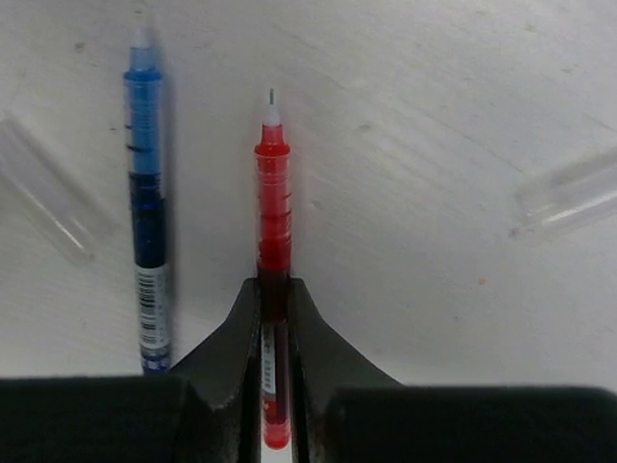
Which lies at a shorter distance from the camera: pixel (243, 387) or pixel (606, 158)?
pixel (243, 387)

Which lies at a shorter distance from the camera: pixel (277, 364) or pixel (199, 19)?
pixel (199, 19)

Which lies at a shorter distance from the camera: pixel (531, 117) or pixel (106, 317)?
pixel (531, 117)

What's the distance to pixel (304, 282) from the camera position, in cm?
14.4

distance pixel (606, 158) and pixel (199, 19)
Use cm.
11.2

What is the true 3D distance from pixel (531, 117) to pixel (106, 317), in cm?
13.5

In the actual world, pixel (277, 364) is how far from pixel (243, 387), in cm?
7.7

